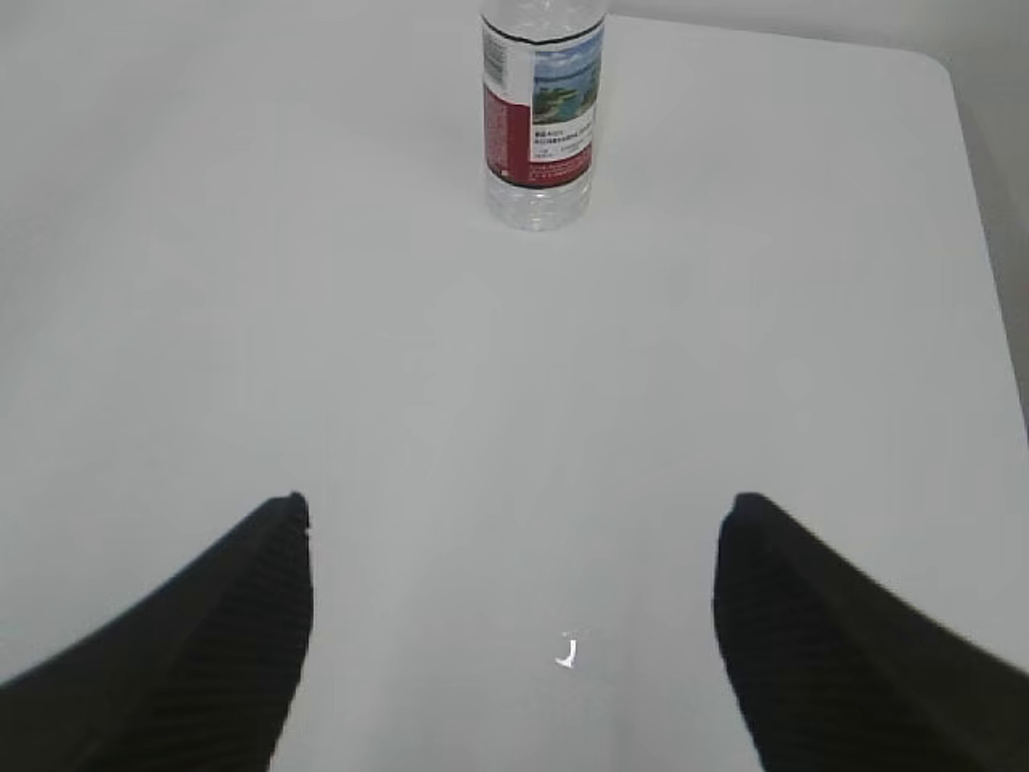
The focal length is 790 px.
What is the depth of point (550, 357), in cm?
41.1
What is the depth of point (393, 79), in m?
0.553
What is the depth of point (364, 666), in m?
0.317
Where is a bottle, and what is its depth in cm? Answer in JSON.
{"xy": [541, 44], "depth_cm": 37.0}
